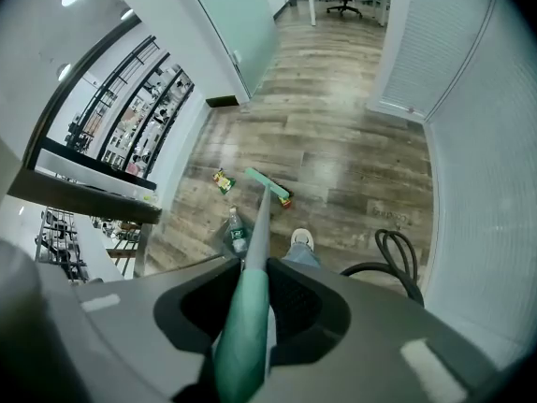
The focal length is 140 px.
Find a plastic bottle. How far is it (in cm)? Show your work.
Position in the image: (238, 230)
Edge pixels: (234, 207), (241, 252)
Size in pixels = sqrt((241 - 234)^2 + (252 - 207)^2) = 46 px
Actual size: about 25.0 cm
Depth = focal length * actual size / size in pixels = 140 * 25.0 / 46 = 76.1 cm
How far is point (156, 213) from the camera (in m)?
0.998
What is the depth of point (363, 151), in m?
0.688
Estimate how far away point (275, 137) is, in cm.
88.6
